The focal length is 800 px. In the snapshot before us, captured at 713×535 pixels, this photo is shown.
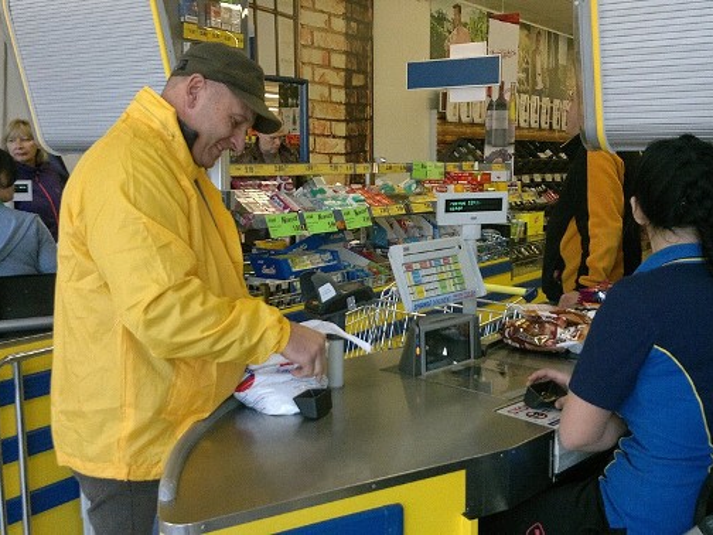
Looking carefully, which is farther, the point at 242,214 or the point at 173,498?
the point at 242,214

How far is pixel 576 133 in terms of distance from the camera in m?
3.68

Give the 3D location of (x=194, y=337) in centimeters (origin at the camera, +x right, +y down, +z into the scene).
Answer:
(-33, 14, 165)

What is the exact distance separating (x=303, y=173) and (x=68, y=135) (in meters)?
1.23

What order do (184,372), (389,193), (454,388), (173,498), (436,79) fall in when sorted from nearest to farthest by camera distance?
1. (173,498)
2. (184,372)
3. (454,388)
4. (389,193)
5. (436,79)

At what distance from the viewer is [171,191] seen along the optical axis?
1726 mm

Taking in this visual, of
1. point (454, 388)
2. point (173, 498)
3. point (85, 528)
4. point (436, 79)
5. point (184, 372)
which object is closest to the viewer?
point (173, 498)

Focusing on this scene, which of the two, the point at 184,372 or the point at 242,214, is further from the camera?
the point at 242,214

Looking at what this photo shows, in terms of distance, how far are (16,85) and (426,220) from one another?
2812 mm

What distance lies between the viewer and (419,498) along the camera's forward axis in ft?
5.43

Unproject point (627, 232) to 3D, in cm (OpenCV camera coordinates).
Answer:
(122, -16, 361)

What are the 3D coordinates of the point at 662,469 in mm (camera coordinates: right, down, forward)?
(667, 439, 1751)

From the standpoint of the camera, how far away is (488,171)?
536cm

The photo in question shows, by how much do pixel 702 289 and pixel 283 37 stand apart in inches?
226

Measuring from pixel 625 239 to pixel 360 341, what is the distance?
2.00 meters

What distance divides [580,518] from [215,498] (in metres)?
0.89

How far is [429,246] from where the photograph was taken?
2387 mm

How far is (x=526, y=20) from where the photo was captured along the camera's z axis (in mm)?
11141

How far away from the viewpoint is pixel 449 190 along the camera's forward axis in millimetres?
2795

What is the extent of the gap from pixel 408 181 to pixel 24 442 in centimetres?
280

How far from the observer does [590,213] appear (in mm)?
3496

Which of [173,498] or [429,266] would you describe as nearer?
[173,498]

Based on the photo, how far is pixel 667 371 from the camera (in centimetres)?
168
